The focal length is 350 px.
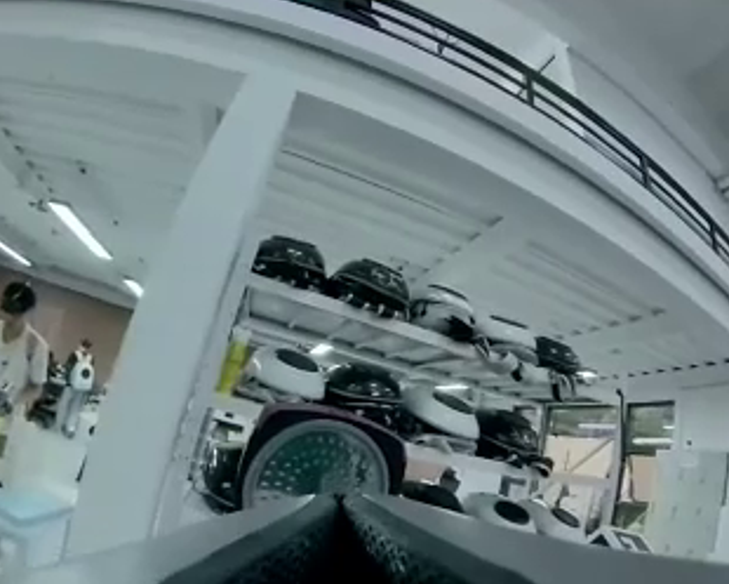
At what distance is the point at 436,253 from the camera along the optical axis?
2.92 meters

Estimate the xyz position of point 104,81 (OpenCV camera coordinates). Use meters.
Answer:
(-1.273, -1.096, 1.405)

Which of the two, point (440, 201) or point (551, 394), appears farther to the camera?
point (440, 201)

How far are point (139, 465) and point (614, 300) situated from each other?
3.60m

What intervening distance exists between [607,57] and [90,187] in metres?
5.28

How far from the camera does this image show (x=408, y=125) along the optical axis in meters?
1.48

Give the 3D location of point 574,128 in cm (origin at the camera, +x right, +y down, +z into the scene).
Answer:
(159.0, -124.8, 241.8)

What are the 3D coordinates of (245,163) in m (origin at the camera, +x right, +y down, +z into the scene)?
(-0.410, -0.458, 1.185)

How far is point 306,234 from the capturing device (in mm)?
3034

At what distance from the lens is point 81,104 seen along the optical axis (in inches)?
72.66

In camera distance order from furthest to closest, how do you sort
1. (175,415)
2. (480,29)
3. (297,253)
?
(480,29) > (297,253) > (175,415)

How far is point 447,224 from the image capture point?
252.2 cm

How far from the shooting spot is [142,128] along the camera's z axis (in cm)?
203.8

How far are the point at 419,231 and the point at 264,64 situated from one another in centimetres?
164.3

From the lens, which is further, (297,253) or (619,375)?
(619,375)

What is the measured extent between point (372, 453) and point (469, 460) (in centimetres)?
92.3

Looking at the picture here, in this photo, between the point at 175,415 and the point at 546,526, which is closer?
the point at 175,415

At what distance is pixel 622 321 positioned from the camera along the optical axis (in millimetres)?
3251

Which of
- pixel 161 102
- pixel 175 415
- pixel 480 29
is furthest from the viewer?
pixel 480 29

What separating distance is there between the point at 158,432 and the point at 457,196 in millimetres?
2031

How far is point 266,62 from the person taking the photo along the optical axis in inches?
53.41

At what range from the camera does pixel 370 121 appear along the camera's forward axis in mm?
1462

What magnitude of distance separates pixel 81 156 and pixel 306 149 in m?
2.04
